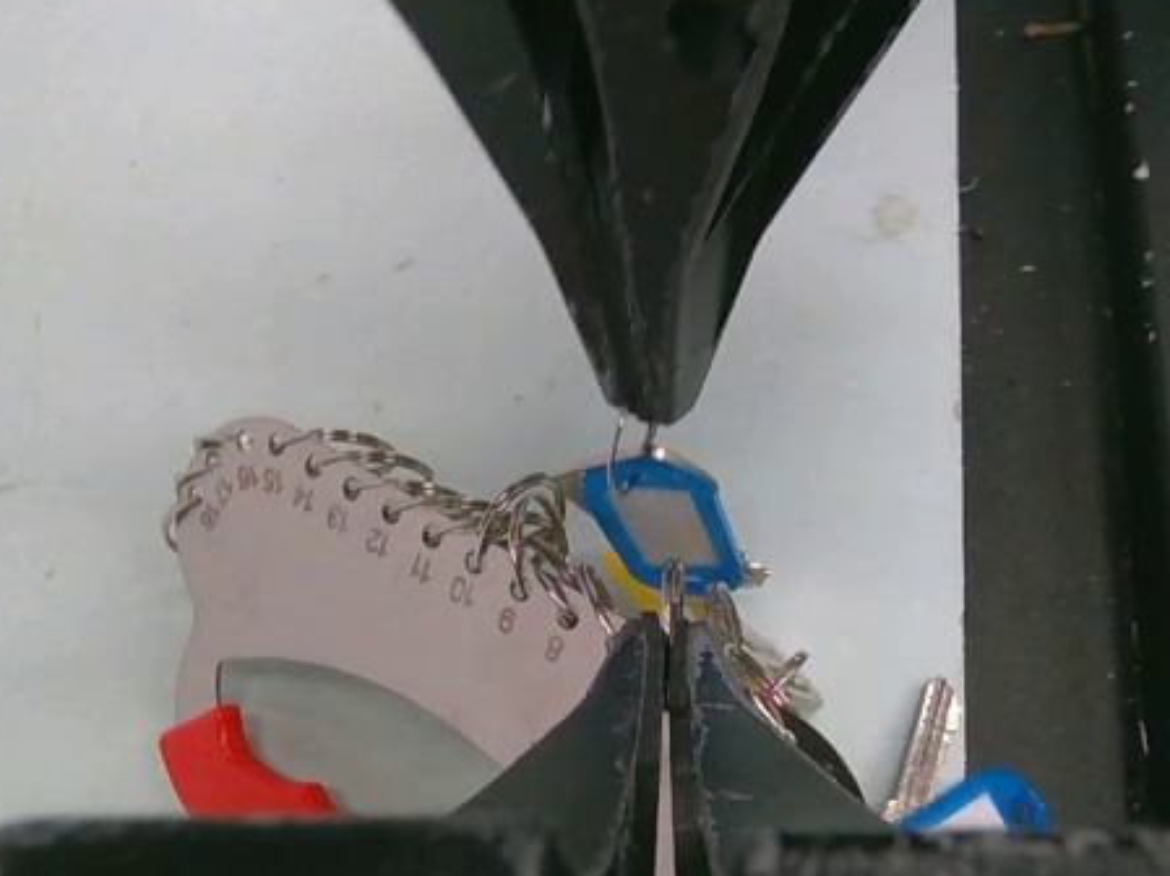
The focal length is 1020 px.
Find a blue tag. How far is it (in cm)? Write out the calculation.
Pixel: (655, 509)
Edges: (614, 547), (721, 505)
Size in the image = √((721 − 614)² + (547 − 505)²) = 115 px
Physical size ≈ 1.9 cm
Distance = focal length × physical size ÷ size in the image = 1020 × 1.9 ÷ 115 = 16.9 cm
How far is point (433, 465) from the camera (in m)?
0.231
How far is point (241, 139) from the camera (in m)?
0.273
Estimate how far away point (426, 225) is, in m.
0.257
